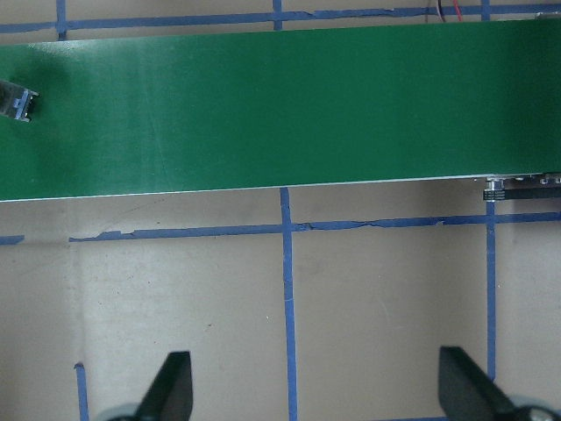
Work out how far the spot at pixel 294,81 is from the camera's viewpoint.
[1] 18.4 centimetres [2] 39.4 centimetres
2
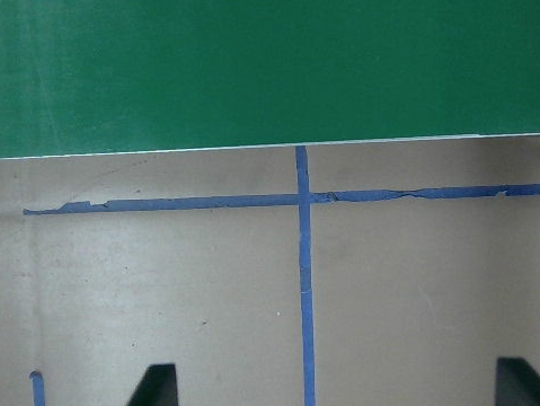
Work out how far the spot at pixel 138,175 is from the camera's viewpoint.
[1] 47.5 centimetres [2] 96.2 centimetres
1
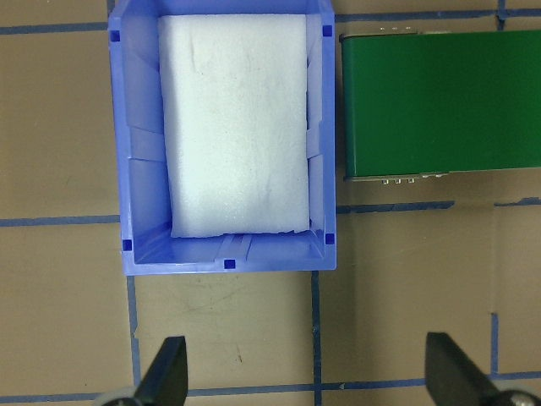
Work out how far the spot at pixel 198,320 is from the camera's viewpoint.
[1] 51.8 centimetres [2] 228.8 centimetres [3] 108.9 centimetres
1
